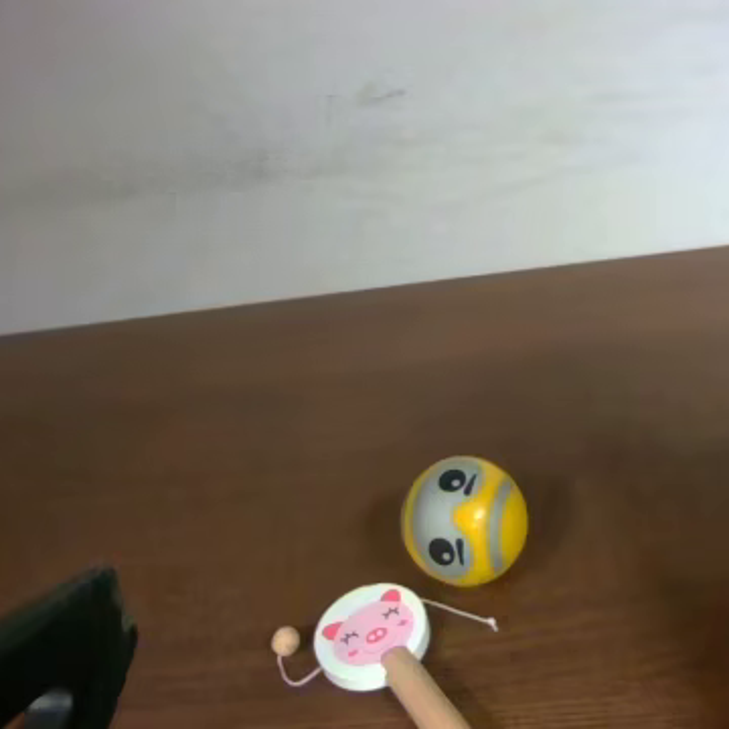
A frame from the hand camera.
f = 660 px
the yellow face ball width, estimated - 2.2 inches.
